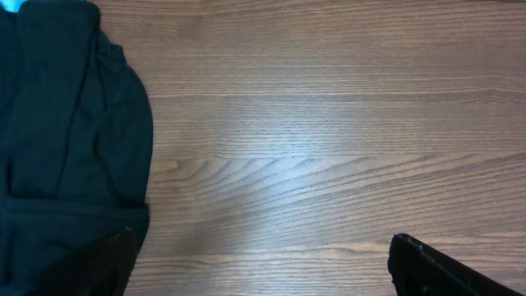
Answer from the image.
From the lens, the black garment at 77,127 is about 31 centimetres away.
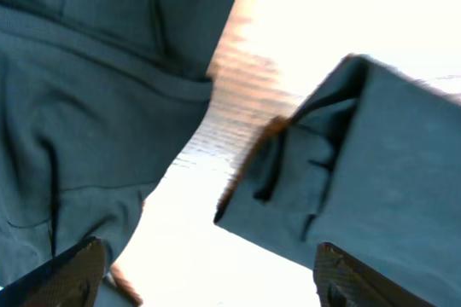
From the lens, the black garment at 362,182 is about 18 centimetres away.
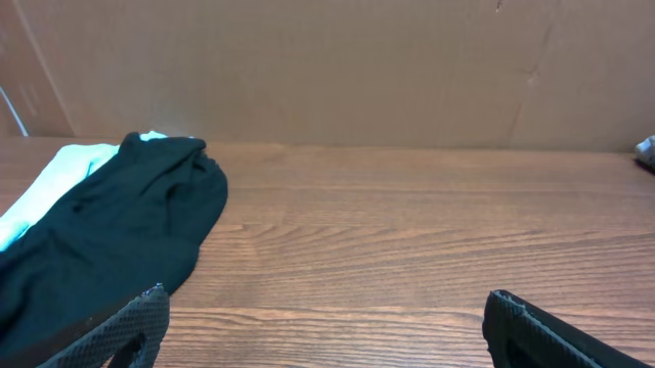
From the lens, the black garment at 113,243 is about 32 centimetres away.
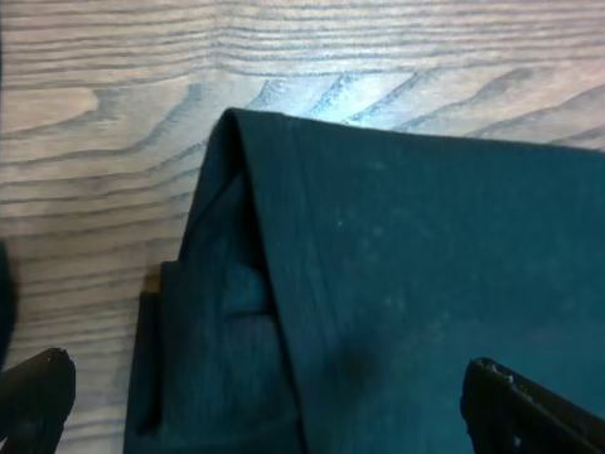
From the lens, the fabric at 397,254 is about 14 centimetres away.
